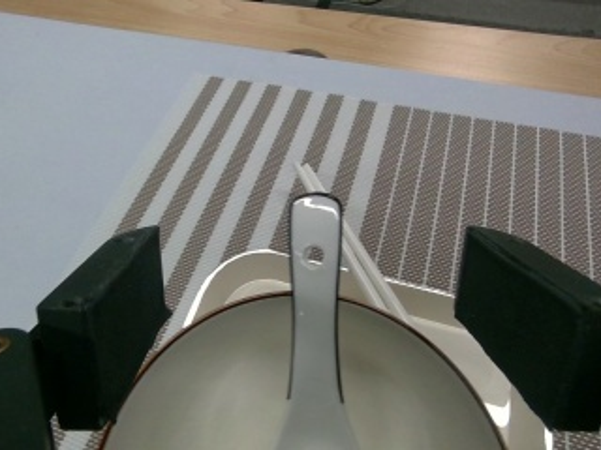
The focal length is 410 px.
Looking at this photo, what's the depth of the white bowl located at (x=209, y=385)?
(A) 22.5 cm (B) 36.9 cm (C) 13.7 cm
(C)
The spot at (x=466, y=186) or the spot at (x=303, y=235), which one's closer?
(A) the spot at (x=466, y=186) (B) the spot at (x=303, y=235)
(B)
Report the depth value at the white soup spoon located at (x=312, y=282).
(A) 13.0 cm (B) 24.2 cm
(A)
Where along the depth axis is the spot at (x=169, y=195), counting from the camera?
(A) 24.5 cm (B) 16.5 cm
(A)
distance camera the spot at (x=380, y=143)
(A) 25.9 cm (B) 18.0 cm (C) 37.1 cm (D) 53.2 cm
(A)
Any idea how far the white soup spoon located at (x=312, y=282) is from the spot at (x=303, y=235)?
1.5 cm
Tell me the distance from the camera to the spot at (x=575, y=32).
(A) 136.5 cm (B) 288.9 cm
(A)
